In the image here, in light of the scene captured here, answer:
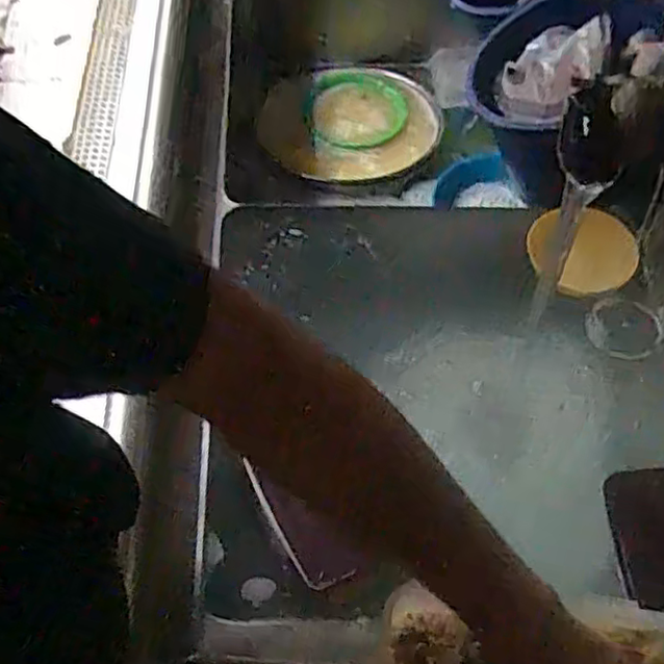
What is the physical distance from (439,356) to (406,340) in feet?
0.137

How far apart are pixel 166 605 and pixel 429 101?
0.956 metres

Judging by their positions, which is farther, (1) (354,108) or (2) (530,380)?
(1) (354,108)

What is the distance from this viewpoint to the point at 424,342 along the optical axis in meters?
0.765

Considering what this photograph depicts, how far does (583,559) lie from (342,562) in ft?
0.848

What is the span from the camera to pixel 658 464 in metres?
0.659

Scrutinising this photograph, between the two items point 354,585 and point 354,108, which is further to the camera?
point 354,108

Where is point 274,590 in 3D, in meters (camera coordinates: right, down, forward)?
(-0.056, 0.243, 0.596)

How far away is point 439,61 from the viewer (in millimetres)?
1213

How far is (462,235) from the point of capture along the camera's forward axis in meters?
0.858

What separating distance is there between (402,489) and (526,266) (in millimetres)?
490

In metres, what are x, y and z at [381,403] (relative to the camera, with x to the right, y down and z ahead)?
(0.029, 0.044, 0.392)

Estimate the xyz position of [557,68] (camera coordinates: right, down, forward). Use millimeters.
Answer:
(243, -273, 779)

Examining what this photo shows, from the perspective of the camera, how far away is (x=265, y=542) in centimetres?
62.1

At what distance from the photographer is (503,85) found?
83.3 cm

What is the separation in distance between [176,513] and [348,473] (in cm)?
26.4

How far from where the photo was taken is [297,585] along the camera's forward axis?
59.9 centimetres

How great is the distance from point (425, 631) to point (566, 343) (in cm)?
44.2

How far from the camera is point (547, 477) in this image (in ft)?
2.273

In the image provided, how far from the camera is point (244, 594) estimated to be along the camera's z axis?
59.2 centimetres

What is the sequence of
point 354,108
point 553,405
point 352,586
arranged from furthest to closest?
point 354,108
point 553,405
point 352,586

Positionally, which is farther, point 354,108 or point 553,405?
point 354,108

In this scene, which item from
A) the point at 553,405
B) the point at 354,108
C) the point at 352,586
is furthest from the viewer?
the point at 354,108
